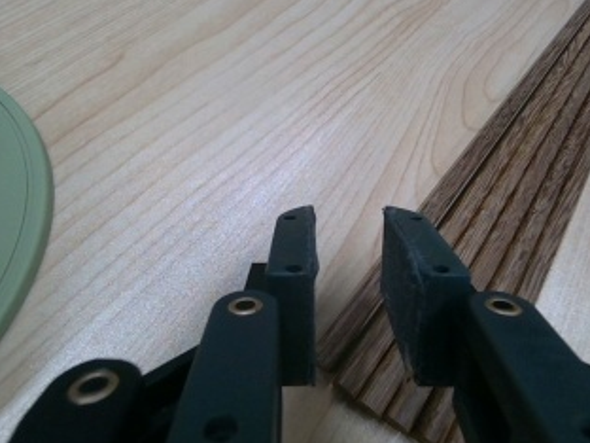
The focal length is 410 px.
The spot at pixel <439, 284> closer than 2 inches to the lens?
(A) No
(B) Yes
A
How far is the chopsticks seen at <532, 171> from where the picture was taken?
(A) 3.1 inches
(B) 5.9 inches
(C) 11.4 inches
B
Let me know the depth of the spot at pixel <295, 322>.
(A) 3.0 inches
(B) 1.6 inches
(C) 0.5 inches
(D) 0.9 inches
A
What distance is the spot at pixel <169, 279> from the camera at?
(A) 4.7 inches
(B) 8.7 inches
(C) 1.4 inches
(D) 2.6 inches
A
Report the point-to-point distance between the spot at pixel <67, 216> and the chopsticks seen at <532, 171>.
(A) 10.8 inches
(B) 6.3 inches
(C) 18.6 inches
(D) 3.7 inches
B
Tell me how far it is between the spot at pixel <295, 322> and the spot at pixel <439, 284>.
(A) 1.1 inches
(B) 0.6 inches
A
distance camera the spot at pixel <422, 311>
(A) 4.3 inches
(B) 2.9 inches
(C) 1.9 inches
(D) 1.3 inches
B
